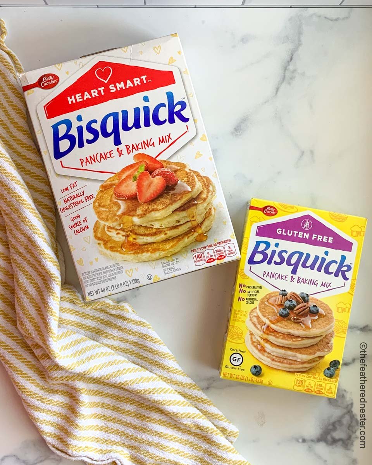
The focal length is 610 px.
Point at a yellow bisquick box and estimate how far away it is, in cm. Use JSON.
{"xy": [292, 297], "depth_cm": 64.4}
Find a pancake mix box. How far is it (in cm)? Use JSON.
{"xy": [129, 166], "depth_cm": 61.8}
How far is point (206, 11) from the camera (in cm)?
68.3
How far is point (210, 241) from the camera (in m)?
0.63
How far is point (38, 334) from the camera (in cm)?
64.9
